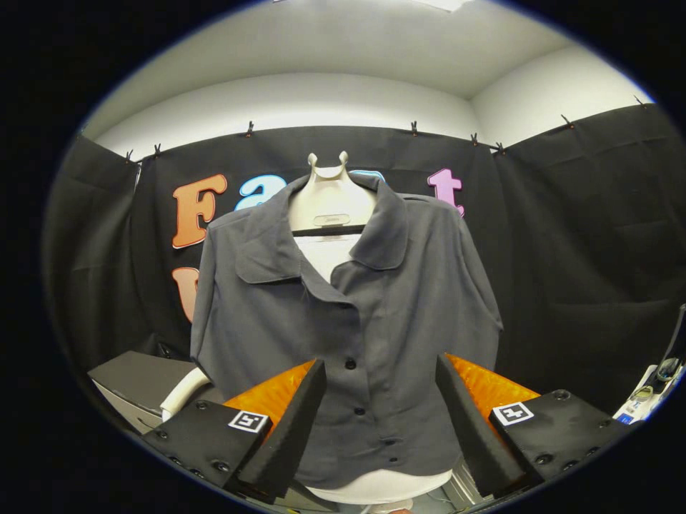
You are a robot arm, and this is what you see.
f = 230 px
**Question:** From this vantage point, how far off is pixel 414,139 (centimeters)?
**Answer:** Around 92 centimeters.

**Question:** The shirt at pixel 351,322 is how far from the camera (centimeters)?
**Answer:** Around 27 centimeters.

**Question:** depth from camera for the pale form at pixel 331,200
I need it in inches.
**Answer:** Around 13 inches.

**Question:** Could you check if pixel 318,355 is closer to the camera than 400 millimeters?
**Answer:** Yes.

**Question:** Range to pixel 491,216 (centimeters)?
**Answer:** Around 94 centimeters.

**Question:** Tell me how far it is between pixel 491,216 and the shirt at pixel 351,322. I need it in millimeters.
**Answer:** Around 1026 millimeters.

